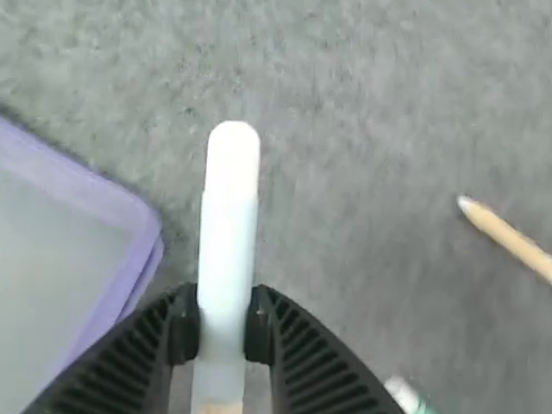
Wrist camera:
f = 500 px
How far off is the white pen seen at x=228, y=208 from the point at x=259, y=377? 16.8 cm
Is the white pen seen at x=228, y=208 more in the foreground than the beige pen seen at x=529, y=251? yes
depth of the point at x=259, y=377 26.0 cm
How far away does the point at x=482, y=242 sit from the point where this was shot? 28.3 cm
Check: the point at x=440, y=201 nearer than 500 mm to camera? yes
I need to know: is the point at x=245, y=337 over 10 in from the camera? no
